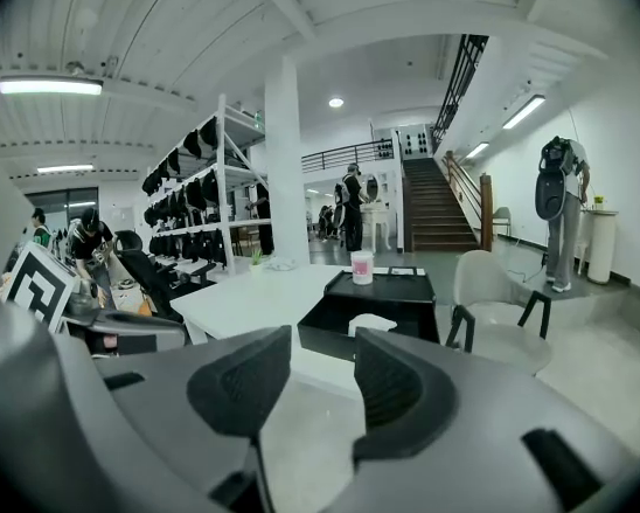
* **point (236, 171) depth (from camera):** 124 cm
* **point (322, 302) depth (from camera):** 40 cm
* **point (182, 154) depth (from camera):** 148 cm
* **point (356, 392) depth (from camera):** 23 cm
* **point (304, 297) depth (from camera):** 56 cm
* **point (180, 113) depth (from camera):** 176 cm
